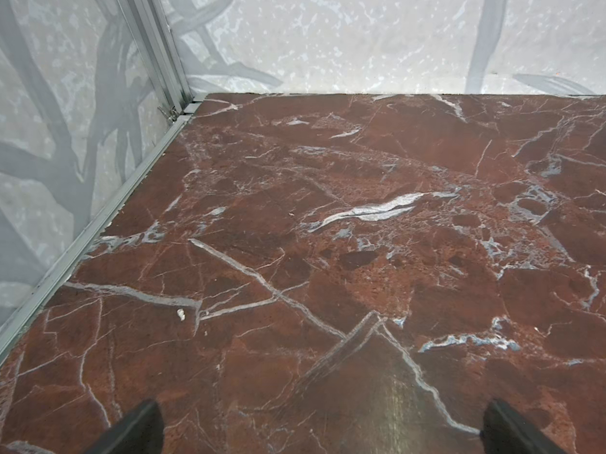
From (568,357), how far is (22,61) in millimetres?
447

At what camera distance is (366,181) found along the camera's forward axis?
11.12 inches

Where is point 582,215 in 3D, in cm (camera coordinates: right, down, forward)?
(21.0, -0.8, 23.1)

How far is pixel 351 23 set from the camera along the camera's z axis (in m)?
0.38

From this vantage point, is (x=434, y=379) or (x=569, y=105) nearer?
(x=434, y=379)

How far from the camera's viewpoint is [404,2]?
0.36m

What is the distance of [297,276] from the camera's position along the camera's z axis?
22.5cm

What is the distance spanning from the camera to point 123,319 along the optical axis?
219mm

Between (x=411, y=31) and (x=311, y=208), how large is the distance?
0.25 metres

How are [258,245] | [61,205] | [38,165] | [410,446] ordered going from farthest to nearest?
[61,205] → [38,165] → [258,245] → [410,446]

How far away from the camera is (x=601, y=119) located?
12.03 inches

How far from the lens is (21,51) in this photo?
0.962 feet

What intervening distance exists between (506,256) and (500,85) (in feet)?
0.88

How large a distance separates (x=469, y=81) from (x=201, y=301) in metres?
0.39

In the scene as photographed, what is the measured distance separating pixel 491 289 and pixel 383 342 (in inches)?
3.11

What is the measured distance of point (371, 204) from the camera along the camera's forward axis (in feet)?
0.86

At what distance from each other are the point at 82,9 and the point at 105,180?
160 mm

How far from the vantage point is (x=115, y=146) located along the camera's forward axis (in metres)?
0.39

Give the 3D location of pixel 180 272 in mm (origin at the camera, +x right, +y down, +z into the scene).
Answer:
(-86, 30, 239)

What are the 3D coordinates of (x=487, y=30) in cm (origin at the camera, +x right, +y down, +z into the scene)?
(20.7, -20.5, 35.5)

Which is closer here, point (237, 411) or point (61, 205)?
point (237, 411)

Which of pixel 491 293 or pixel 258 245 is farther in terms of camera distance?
pixel 258 245

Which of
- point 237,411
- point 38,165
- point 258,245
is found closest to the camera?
point 237,411
